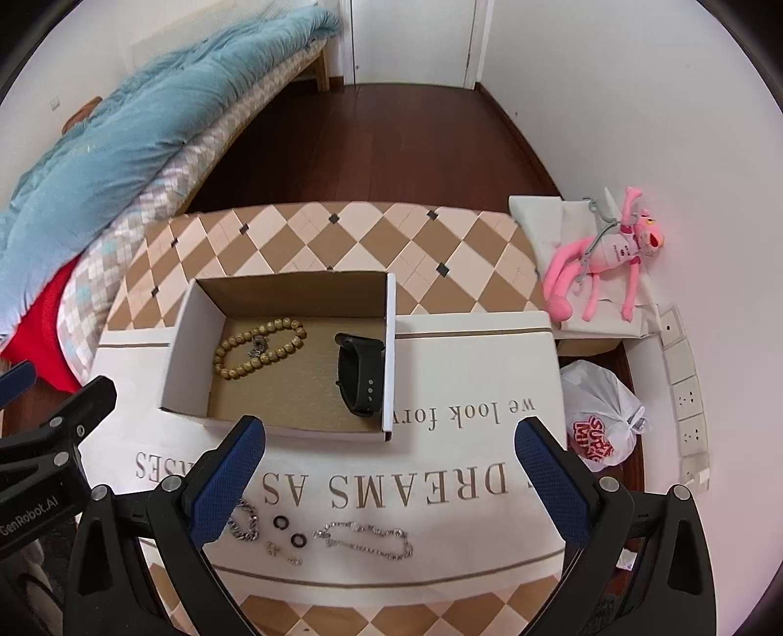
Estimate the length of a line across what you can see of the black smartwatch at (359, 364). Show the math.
Actual size ≈ 5.9 cm
Edges: (359, 336), (359, 416)
Size in pixels = 416 - 336 = 80 px
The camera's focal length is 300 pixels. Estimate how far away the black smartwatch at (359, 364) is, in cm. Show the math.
Distance = focal length · actual size / size in pixels = 300 · 5.9 / 80 = 22.1 cm
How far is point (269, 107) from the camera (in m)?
1.46
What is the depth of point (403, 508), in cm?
21.8
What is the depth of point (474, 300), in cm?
30.3
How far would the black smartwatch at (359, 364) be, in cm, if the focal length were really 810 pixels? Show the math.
Distance = focal length · actual size / size in pixels = 810 · 5.9 / 80 = 59.7 cm
